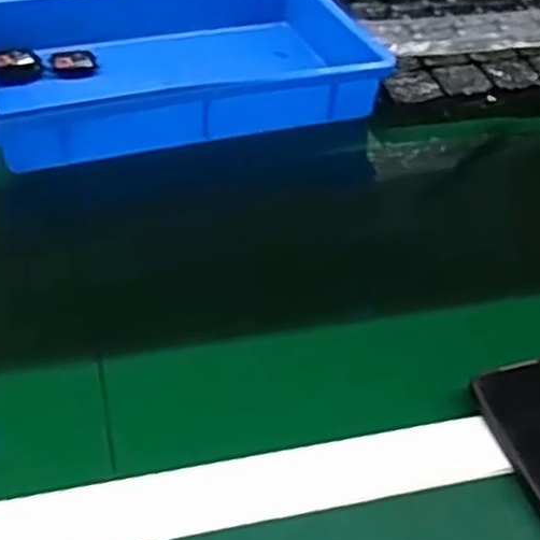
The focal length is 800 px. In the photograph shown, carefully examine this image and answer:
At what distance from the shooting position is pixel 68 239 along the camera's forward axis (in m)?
1.077

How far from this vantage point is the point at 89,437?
490 mm

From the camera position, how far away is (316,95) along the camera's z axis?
0.738 m

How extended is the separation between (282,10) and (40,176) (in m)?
0.379

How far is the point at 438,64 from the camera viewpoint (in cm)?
82.7

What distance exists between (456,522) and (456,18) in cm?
58.1

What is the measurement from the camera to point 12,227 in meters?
1.086

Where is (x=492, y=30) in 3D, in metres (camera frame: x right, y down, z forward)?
(0.232, -0.251, 0.835)

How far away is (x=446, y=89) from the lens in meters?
0.785

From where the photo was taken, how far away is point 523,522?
1.533 ft

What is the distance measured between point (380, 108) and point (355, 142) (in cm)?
5.3

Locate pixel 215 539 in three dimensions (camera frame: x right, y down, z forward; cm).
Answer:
(-2.9, 14.3, 43.6)

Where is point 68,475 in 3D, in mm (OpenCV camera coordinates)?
(-120, 121, 480)

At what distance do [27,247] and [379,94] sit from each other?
0.562 m

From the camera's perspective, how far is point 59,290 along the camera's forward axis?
3.686 feet

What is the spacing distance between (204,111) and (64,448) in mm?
338

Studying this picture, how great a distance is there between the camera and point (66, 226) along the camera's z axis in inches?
42.02
